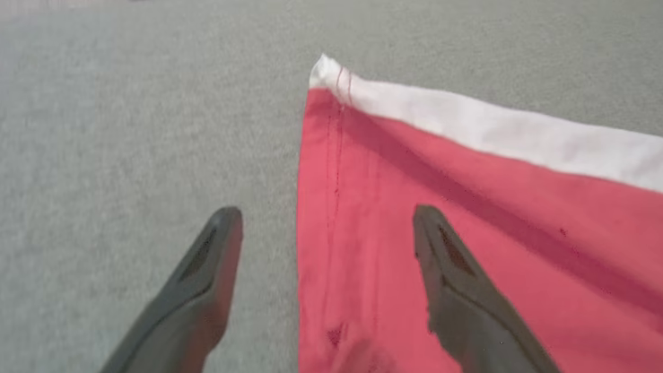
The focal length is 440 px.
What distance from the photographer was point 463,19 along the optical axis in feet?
0.904

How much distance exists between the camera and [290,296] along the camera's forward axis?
15.4 cm

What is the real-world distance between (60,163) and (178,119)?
0.050 metres

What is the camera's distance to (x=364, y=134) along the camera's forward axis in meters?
0.190

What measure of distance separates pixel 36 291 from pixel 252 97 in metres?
0.118

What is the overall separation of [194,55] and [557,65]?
8.01 inches

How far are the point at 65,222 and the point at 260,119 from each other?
0.291 feet

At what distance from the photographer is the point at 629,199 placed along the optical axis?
0.572 feet

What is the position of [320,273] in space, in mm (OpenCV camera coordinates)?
(-4, 31, 156)

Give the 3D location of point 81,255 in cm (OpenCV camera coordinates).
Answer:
(-8.9, 2.5, 15.3)

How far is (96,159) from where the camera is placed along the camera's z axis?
17.6 centimetres

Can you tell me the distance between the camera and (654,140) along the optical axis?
0.190 meters

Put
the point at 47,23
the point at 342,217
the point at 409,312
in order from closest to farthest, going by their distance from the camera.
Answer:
1. the point at 409,312
2. the point at 342,217
3. the point at 47,23

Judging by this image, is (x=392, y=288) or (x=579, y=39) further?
(x=579, y=39)

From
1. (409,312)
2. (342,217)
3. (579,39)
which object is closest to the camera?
(409,312)

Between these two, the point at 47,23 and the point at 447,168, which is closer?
the point at 447,168

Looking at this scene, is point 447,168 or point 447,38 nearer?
point 447,168

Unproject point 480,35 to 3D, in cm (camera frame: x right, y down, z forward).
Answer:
(8.9, -9.1, 26.4)

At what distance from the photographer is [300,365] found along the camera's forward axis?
140 millimetres

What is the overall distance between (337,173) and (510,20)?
0.181 m

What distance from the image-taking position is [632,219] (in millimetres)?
172

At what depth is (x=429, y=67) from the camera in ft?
0.774

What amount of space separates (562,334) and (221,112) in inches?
6.41
